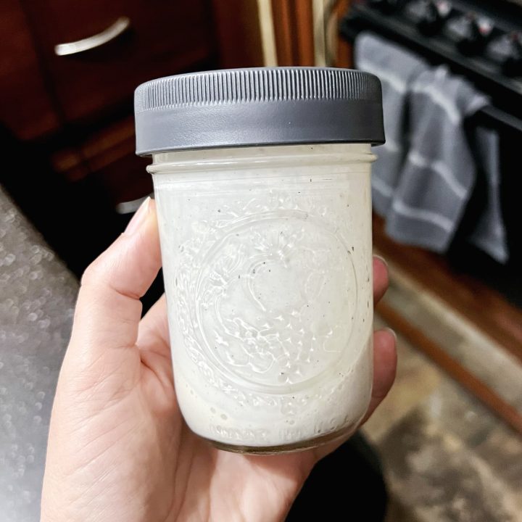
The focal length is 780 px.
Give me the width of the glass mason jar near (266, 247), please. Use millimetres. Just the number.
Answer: 62
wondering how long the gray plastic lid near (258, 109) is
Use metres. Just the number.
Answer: 0.068
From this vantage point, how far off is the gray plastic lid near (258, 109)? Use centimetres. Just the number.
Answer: 21.6
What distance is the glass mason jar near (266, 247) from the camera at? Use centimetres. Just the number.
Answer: 22.6
